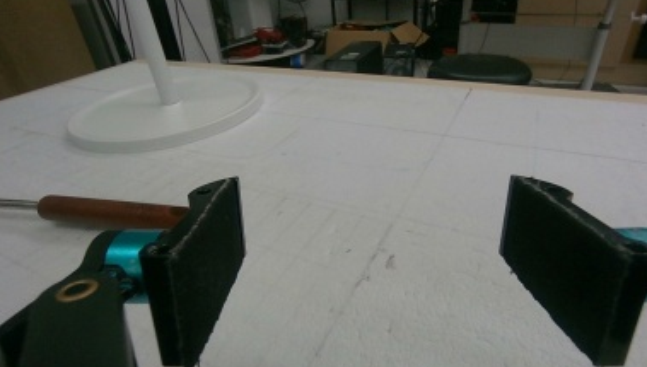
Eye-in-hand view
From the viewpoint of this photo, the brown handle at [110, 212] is 23.7 cm away.
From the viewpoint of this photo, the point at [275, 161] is 30.8 cm away.
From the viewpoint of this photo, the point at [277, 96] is 44.6 cm away.
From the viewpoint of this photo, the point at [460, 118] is 34.8 cm away.
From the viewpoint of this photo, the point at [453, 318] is 16.6 cm away.
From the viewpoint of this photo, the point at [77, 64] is 175.8 cm away.
